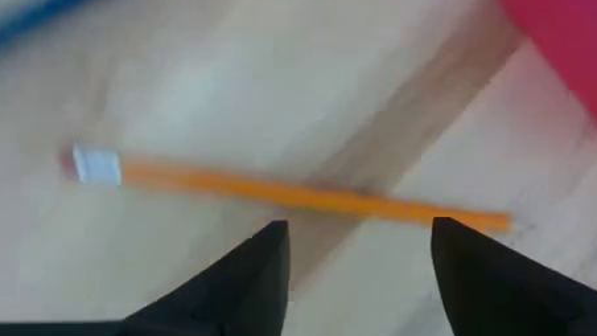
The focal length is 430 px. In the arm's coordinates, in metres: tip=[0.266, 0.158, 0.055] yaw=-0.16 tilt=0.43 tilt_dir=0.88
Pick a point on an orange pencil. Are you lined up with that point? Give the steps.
Orange pencil: pixel (291, 193)
Going straight down, the gripper lands at: (310, 214)
Gap right in the image ≈ -0.008 m
Gap up in the image ≈ 0.009 m
Image right, in the arm's axes = (cos(yaw), sin(yaw)) = (cos(-0.16), sin(-0.16)) = (0.987, -0.159)
Image up, in the arm's axes = (-sin(yaw), cos(yaw)) = (0.159, 0.987)
Move = gap right × image right + gap up × image up = -0.008 × (0.987, -0.159) + 0.009 × (0.159, 0.987) = (-0.006, 0.010) m
Goal = tip + move = (0.266, 0.158) + (-0.006, 0.010) = (0.260, 0.168) m
Length of the move = √((-0.006)² + 0.010²) = 0.012 m
Lined up (within 0.02 m)? 0.012 < 0.02, so yes
